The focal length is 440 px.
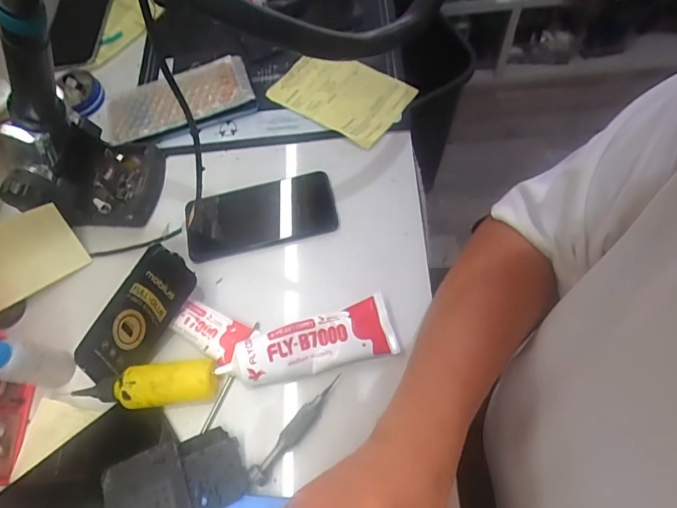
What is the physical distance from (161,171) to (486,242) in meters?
0.38

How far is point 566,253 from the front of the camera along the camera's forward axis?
1.101 ft

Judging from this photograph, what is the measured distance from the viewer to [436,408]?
0.29 meters

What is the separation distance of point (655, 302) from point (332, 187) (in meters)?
0.32

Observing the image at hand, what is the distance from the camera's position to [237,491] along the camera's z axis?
35.9cm

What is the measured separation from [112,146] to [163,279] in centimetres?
20.6

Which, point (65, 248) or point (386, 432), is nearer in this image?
point (386, 432)

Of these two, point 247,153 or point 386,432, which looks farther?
point 247,153

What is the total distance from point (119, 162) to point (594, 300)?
506 millimetres

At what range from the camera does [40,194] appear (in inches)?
16.61

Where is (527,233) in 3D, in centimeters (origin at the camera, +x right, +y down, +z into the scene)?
(15.9, -1.7, 36.7)

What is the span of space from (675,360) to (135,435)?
49.5cm

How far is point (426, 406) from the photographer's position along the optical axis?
0.29 metres

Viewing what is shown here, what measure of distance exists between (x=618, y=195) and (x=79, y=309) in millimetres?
492

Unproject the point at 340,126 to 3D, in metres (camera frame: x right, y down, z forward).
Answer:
(0.002, -0.149, 0.512)

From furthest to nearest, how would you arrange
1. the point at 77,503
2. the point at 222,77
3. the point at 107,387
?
the point at 222,77
the point at 77,503
the point at 107,387

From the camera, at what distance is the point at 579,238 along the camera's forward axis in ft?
1.05

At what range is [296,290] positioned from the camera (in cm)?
74.0

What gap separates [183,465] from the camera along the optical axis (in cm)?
36.9

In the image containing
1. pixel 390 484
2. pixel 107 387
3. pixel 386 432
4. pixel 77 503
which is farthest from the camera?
pixel 77 503

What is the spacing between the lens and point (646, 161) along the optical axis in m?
0.27

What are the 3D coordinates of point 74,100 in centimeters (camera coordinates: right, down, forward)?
(-36.0, -21.0, 59.5)
